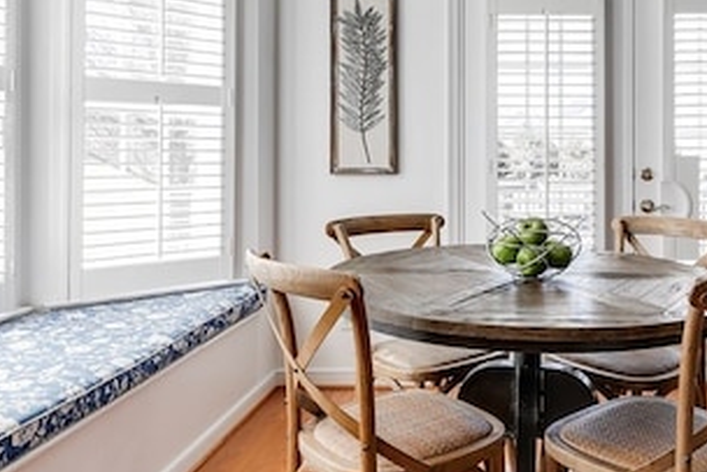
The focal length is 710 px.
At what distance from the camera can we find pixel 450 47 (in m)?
3.31

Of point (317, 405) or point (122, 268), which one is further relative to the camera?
point (122, 268)

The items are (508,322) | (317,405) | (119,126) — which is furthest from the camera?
(119,126)

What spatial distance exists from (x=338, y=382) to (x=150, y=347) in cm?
133

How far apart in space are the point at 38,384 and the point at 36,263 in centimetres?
97

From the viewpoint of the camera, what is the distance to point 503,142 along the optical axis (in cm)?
333

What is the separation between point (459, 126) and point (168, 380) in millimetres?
1627

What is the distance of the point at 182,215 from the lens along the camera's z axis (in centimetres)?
322

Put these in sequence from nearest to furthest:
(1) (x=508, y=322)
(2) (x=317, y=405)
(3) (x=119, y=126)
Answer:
(1) (x=508, y=322) → (2) (x=317, y=405) → (3) (x=119, y=126)

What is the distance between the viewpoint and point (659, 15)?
122 inches

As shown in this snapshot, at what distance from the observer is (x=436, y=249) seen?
2.51m

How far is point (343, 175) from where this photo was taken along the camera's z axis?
3.51 metres

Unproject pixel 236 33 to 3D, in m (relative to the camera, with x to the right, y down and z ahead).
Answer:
(-0.51, -0.91, 3.28)

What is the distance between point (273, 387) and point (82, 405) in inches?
63.2

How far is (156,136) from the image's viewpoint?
312 cm

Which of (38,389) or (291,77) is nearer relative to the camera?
(38,389)

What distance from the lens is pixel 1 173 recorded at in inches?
112

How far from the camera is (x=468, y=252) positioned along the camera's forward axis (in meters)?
2.46

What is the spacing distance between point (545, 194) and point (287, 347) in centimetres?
192

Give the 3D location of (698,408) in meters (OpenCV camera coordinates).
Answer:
(0.93, 0.47, 1.85)

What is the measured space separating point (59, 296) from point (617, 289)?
214 cm

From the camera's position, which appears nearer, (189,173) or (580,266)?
(580,266)

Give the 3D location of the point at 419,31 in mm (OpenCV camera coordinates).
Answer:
(316, -985, 3346)
